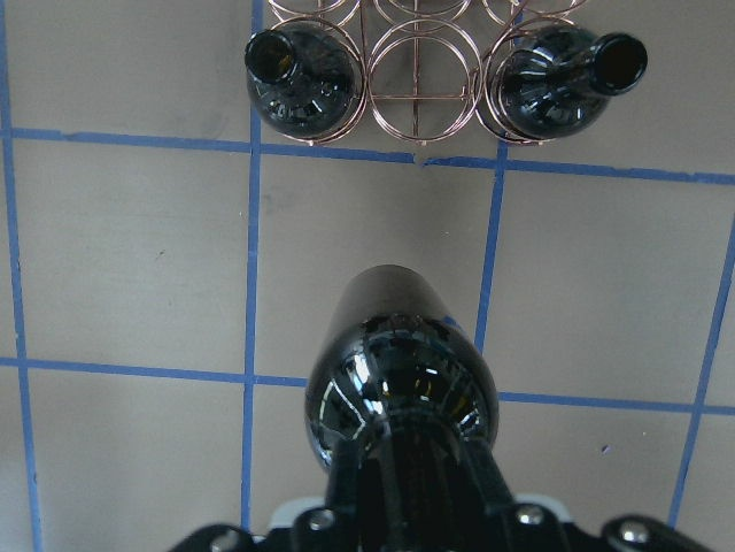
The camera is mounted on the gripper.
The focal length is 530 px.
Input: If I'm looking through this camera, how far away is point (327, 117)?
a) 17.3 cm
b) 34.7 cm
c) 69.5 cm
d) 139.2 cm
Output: b)
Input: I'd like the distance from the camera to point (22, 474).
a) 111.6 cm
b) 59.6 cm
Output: b)
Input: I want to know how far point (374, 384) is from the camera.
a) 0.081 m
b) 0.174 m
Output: b)
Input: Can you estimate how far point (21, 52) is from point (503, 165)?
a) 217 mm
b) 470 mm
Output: b)
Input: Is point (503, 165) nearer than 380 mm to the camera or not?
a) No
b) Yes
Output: a)
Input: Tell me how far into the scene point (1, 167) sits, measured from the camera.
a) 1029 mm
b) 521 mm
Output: b)
